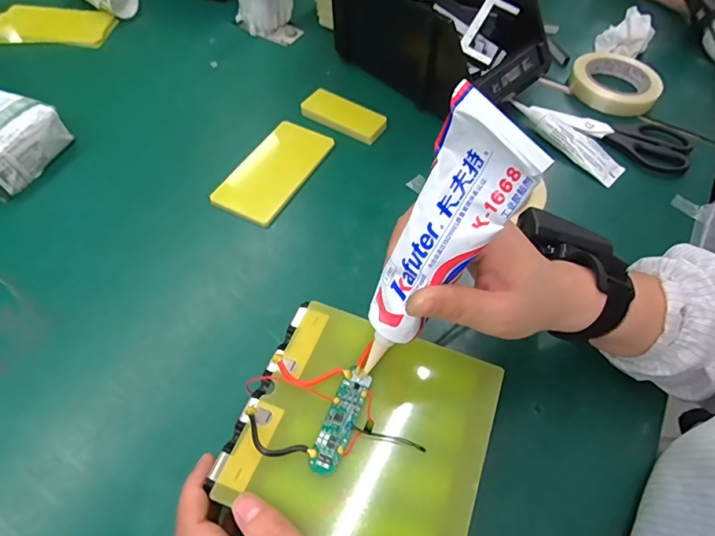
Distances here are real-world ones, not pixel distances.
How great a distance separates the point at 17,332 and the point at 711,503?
0.505 metres

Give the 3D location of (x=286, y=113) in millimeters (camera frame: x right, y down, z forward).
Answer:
(-81, -181, 534)

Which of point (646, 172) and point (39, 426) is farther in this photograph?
point (646, 172)

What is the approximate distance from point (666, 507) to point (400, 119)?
450 millimetres

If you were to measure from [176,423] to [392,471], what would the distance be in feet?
0.582

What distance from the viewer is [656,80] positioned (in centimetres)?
54.2

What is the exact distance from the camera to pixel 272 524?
0.774 feet

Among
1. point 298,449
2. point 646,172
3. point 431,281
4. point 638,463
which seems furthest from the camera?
point 646,172

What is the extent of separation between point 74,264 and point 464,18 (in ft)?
1.571

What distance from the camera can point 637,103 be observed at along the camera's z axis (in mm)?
526

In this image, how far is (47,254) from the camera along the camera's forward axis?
0.432 meters

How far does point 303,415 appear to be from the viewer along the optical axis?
0.910 ft

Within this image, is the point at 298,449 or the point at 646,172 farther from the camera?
the point at 646,172

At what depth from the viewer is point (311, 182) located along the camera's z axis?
1.581ft

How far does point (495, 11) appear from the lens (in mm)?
506

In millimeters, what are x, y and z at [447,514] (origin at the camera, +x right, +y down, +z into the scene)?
(51, 139, 247)

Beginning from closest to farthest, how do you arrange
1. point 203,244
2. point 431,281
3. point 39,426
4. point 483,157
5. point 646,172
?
point 483,157 → point 431,281 → point 39,426 → point 203,244 → point 646,172

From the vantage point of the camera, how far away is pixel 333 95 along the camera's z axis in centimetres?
53.8

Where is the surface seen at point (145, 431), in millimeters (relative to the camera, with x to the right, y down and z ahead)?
(-156, 121, 344)

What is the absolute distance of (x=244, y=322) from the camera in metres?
0.390

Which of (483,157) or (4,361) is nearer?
(483,157)

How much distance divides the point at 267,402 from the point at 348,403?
5.1cm

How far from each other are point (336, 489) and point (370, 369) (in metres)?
0.073
